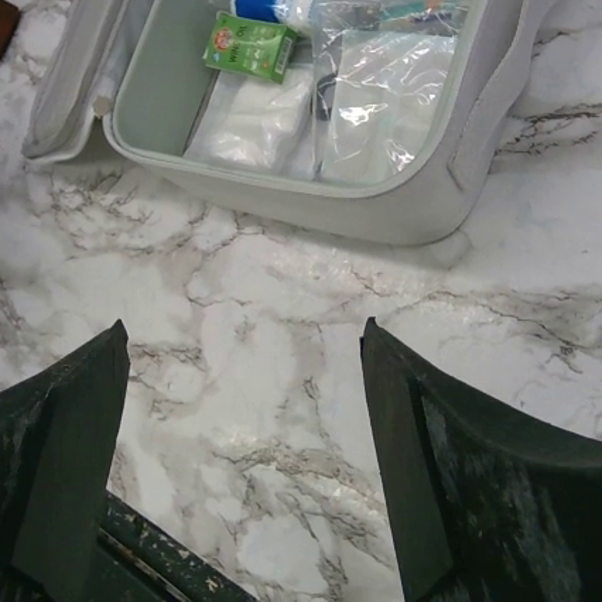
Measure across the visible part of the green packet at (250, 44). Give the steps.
Actual size ≈ 3.4 cm
Opposite edges: (244, 74), (256, 21)
Size in the image = √((256 − 244)² + (74 − 21)²) = 54 px
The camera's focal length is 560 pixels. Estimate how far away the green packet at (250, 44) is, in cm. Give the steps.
Distance from the camera = focal length × actual size ÷ size in the image = 560 × 3.4 ÷ 54 = 35.3 cm
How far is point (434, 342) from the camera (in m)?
0.297
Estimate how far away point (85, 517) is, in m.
0.113
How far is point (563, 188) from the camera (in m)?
0.280
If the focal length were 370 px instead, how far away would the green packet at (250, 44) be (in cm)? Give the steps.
Distance from the camera = focal length × actual size ÷ size in the image = 370 × 3.4 ÷ 54 = 23.3 cm
